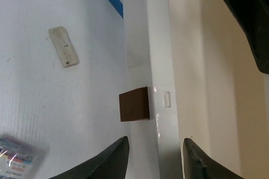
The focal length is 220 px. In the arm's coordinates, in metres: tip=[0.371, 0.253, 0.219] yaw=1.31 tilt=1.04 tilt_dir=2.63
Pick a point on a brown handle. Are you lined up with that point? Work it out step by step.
Brown handle: pixel (134, 105)
Spot straight below the gripper: (155, 143)
Offset right in the picture ≈ -0.016 m
Offset up in the picture ≈ 0.024 m
Picture right, in the arm's axes = (cos(yaw), sin(yaw)) = (cos(1.31), sin(1.31)) = (0.258, 0.966)
Picture up, in the arm's axes = (-sin(yaw), cos(yaw)) = (-0.966, 0.258)
Move = offset right × picture right + offset up × picture up = -0.016 × (0.258, 0.966) + 0.024 × (-0.966, 0.258) = (-0.027, -0.009) m
Goal = tip + move = (0.371, 0.253) + (-0.027, -0.009) = (0.344, 0.244) m
Distance to move = √((-0.027)² + (-0.009)²) = 0.028 m
Lined up (within 0.02 m)? 0.028 ≥ 0.02, so no
